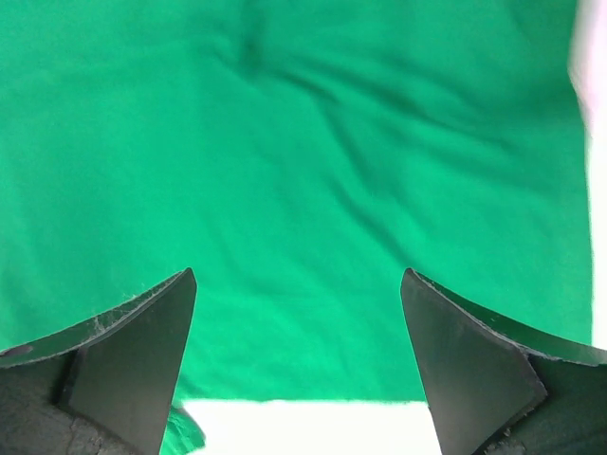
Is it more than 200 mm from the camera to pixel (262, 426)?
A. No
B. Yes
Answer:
B. Yes
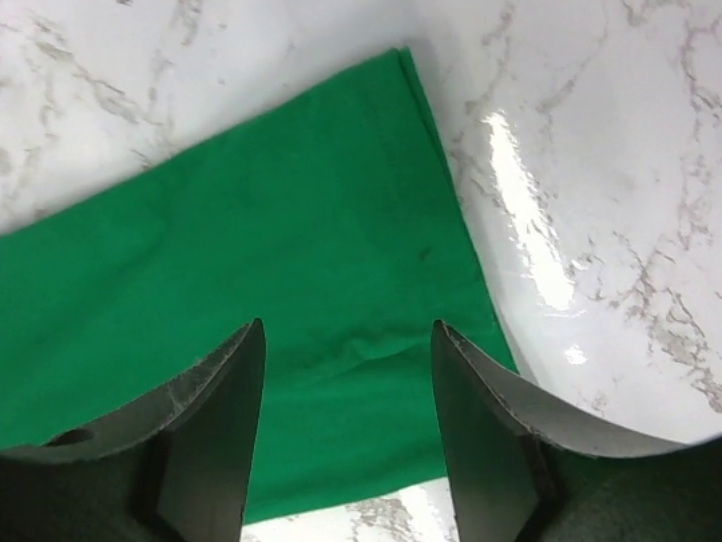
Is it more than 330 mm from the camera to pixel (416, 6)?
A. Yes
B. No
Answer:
B. No
